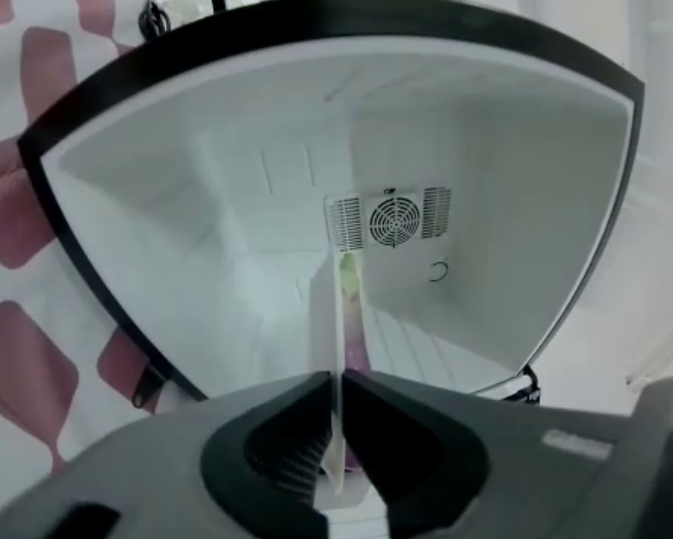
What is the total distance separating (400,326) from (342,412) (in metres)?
0.32

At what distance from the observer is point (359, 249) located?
1.225 feet

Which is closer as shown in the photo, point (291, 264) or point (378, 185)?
point (378, 185)

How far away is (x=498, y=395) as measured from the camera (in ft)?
0.88

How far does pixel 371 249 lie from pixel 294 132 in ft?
0.70

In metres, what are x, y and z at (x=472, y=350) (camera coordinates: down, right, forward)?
(0.131, 0.221, 0.330)

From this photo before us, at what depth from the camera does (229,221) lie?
0.32m

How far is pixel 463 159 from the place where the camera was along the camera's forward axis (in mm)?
294

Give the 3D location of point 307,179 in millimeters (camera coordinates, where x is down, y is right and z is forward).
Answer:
(-124, -39, 298)

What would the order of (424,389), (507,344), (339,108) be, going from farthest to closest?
1. (507,344)
2. (339,108)
3. (424,389)

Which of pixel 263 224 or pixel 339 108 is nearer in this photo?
pixel 339 108

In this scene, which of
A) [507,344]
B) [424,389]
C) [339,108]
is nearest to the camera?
[424,389]

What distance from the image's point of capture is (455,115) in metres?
0.26

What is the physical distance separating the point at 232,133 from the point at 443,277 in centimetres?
43.1

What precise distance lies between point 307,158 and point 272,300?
0.26 meters

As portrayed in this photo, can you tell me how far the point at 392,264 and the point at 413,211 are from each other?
4.01 inches

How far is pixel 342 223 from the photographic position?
343 millimetres

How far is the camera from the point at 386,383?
8.7cm

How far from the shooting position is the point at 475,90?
187 millimetres

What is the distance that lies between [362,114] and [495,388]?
423 mm

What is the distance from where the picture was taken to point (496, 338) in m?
0.32

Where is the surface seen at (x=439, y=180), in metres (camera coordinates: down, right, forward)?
(-0.132, 0.154, 0.313)

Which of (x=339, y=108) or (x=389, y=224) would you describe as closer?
(x=339, y=108)
